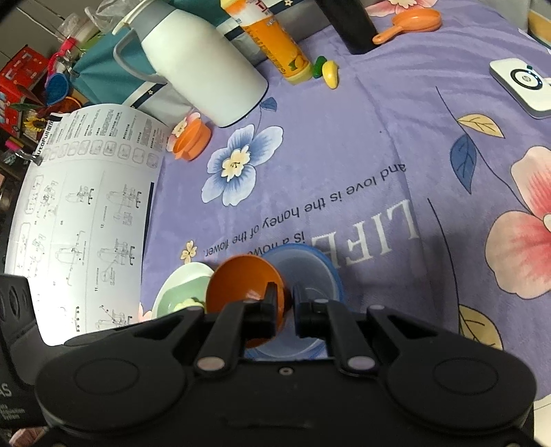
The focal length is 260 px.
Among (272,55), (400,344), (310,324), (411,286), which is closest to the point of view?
(400,344)

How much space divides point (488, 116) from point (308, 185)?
0.736ft

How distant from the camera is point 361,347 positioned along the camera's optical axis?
2.45 inches

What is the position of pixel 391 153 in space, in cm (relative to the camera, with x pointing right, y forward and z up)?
(11.0, 24.3, 7.7)

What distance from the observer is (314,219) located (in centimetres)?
26.6

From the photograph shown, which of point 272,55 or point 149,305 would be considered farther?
point 149,305

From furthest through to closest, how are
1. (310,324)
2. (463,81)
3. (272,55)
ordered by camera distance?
1. (272,55)
2. (463,81)
3. (310,324)

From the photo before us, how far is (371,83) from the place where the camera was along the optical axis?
0.302 m

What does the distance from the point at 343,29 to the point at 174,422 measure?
1.521 feet

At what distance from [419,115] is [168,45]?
1.313 feet

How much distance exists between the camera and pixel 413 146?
229 mm

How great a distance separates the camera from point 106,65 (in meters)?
0.478

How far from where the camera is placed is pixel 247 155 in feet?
1.288

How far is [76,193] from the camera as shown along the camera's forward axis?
0.438 meters

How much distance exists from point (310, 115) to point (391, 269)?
252 millimetres

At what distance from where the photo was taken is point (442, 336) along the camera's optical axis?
0.060 meters

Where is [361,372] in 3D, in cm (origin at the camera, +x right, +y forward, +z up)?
(1.8, 5.1, -3.4)

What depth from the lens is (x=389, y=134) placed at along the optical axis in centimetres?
25.4

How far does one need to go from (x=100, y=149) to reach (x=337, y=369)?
675mm

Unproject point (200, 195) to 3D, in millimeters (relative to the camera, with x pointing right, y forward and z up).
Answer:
(-147, 427, 55)

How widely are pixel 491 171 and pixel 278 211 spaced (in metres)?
0.235

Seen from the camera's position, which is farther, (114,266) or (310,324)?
(114,266)

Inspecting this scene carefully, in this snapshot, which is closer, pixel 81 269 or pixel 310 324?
pixel 310 324
